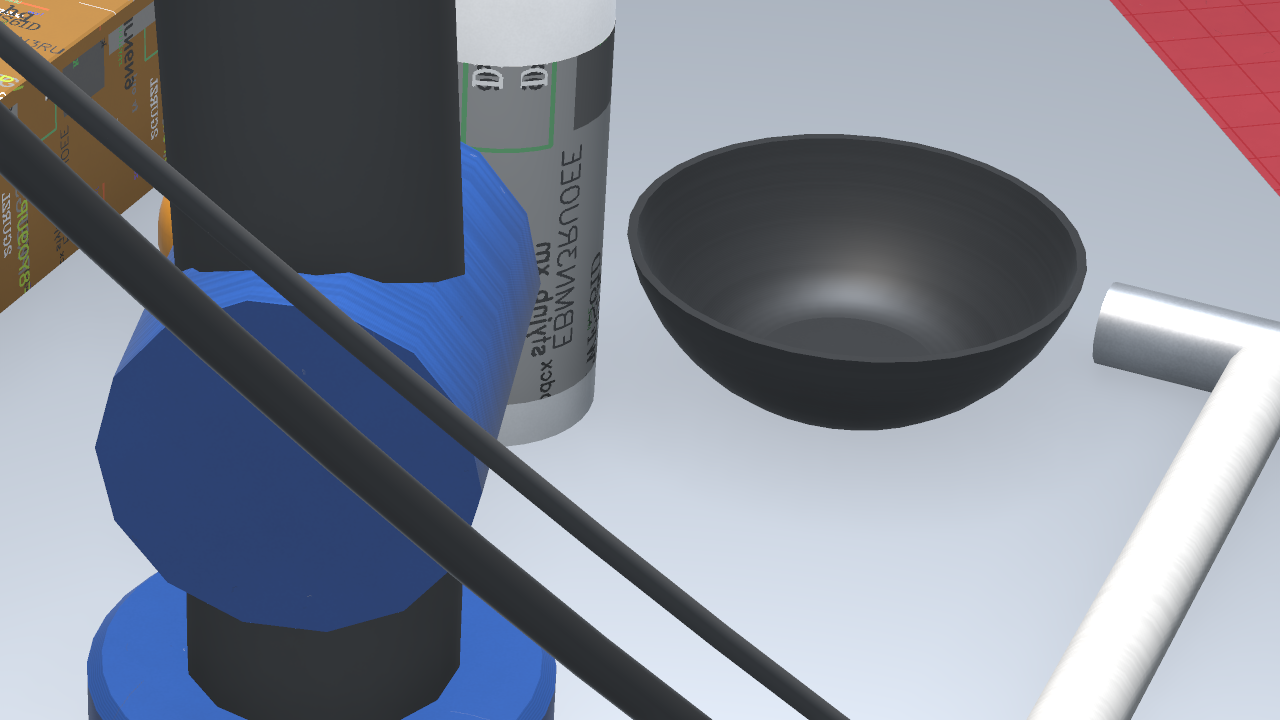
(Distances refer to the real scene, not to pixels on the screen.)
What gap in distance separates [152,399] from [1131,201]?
1.641 feet

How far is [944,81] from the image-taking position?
140.7 centimetres

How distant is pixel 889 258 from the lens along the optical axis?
1.26 metres

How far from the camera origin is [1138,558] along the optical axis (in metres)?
1.10

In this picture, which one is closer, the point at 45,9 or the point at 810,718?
the point at 810,718

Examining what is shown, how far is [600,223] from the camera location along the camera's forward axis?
1169 millimetres

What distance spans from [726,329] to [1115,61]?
1.073 ft

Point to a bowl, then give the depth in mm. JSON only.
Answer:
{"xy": [854, 275], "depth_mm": 1261}

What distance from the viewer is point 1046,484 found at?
1.18 meters

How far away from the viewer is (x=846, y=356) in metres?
1.15

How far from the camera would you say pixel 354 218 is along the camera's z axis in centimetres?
92.1

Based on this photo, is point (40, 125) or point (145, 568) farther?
point (40, 125)

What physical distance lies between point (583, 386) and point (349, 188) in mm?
284

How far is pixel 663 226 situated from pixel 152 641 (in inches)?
10.64

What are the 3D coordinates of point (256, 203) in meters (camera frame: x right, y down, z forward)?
(-0.091, -0.037, 0.918)

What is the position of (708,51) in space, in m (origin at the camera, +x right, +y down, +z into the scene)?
(0.025, -0.112, 1.417)

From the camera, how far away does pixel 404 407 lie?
92.4cm

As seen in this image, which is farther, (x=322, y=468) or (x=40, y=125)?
(x=40, y=125)
